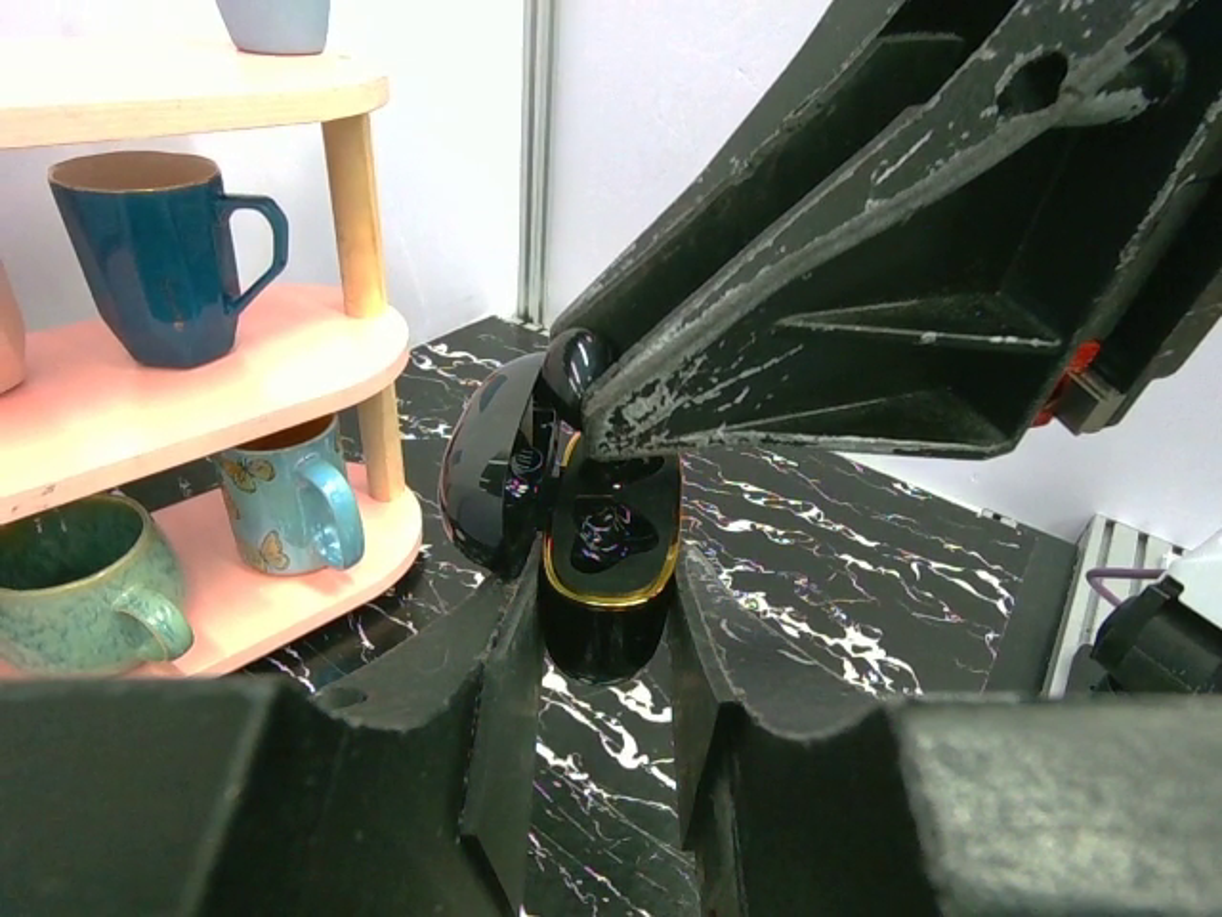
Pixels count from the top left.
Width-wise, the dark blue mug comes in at four inches.
